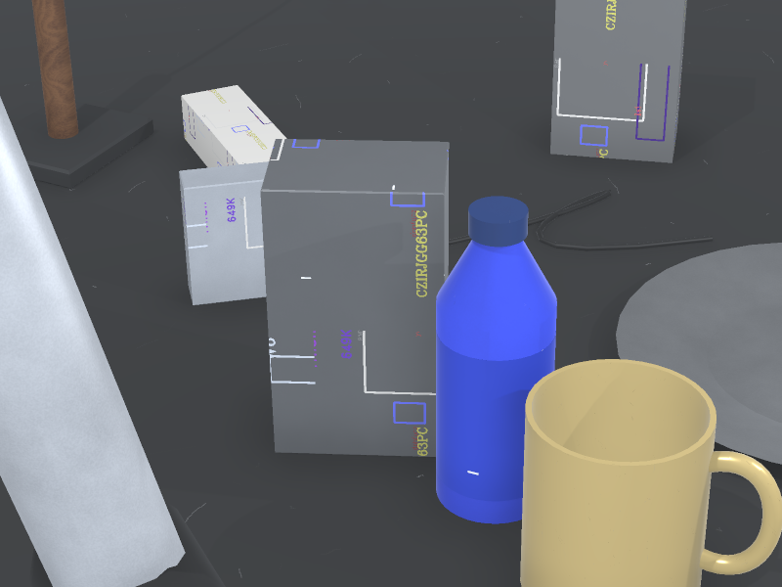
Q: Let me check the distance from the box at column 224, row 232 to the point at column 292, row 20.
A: Approximately 49.8 centimetres
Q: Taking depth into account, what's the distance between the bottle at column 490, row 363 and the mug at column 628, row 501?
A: Approximately 11.2 centimetres
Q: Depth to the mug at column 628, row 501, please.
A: Approximately 82.1 centimetres
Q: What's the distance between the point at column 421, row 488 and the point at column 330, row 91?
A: Approximately 54.5 centimetres
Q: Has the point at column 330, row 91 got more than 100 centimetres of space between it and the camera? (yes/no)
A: Yes
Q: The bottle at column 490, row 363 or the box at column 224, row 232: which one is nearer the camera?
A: The bottle
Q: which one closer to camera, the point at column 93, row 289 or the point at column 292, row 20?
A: The point at column 93, row 289
